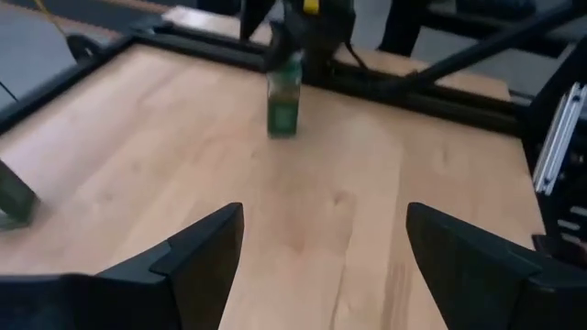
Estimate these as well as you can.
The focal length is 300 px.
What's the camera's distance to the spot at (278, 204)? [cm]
36.7
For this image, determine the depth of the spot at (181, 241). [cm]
7.4
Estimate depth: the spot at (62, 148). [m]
0.403
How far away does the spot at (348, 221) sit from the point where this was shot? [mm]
359
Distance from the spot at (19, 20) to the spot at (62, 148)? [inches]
113.6
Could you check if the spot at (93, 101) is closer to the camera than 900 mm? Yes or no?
Yes.
